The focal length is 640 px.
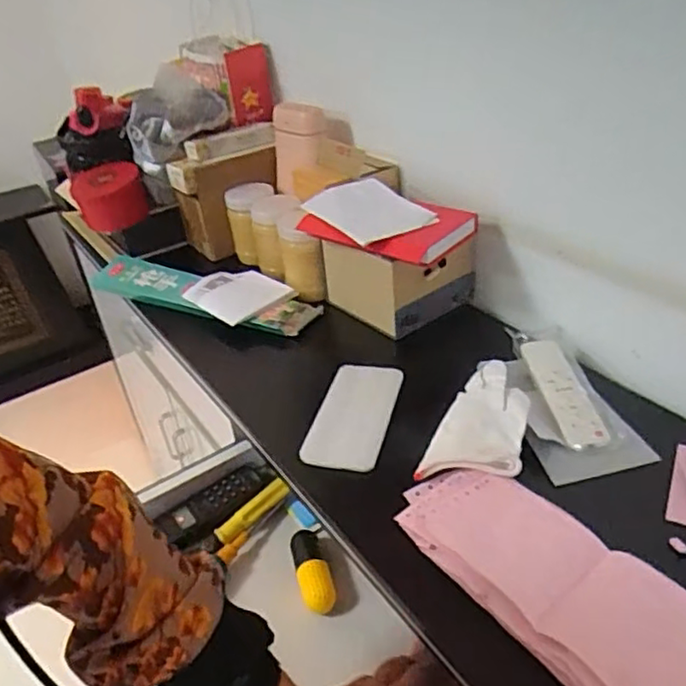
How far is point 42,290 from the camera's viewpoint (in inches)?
82.90

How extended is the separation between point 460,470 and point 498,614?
0.134 metres

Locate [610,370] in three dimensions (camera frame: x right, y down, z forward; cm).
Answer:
(28.7, 3.0, 68.3)

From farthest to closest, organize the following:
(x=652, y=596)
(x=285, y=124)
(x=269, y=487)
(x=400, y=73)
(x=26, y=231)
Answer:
(x=26, y=231) → (x=400, y=73) → (x=285, y=124) → (x=269, y=487) → (x=652, y=596)

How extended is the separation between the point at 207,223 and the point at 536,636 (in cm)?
73.6

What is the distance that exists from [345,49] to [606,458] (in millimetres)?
744

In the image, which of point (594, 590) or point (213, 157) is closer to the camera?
point (594, 590)

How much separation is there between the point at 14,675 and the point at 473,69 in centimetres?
137.2

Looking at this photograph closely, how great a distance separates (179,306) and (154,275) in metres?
0.070

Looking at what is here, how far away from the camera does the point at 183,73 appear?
96.6cm

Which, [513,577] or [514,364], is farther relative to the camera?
[514,364]

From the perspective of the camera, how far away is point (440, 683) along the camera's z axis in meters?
0.507

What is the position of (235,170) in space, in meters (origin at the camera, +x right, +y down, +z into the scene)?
(-0.160, -0.258, 0.952)

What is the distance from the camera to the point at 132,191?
959 mm

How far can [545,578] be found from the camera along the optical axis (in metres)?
0.449

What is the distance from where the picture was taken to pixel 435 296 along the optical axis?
0.786m

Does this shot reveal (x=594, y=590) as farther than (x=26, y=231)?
No

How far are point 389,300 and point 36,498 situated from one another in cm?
49.2

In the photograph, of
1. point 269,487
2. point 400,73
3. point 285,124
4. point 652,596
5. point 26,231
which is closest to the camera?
point 652,596

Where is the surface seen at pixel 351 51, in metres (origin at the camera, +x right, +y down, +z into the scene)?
(0.014, -0.464, 1.015)

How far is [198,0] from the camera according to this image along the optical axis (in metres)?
0.935

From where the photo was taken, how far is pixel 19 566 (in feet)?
1.040

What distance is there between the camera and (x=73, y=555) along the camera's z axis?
1.094 ft
